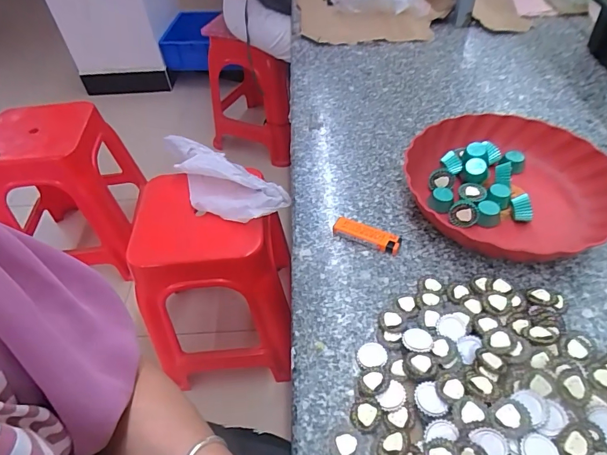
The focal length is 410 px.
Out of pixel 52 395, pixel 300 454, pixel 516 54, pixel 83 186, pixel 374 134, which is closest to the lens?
pixel 52 395

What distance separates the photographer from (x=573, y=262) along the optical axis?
45.1 cm

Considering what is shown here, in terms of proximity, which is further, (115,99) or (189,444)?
(115,99)

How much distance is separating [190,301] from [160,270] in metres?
0.46

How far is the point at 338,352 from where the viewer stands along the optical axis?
399mm

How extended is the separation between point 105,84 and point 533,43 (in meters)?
2.09

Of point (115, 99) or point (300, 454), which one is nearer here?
point (300, 454)

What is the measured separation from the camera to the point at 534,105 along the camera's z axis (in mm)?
659

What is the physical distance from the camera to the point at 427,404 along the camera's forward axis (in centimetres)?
33.7

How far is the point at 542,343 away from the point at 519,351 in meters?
0.02

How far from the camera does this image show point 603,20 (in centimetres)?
70.3

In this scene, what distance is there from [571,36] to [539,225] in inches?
21.18

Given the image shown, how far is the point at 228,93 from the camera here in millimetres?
2114

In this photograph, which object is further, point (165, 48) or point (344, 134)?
point (165, 48)

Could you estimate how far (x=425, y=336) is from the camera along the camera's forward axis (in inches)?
15.04

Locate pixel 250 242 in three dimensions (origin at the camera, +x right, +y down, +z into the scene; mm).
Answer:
(-105, 31, 828)

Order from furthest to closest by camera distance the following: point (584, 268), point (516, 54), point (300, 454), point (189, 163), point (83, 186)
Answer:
point (83, 186) > point (189, 163) > point (516, 54) > point (584, 268) > point (300, 454)

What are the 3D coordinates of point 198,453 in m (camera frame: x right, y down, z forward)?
(-0.074, 0.160, 0.293)

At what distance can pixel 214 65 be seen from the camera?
1.59m

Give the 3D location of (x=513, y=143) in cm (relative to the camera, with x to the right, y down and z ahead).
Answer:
(29.1, -11.6, 56.7)

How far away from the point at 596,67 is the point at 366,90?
0.41 meters

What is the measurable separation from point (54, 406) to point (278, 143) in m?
1.51

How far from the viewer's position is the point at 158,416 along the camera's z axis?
313 mm
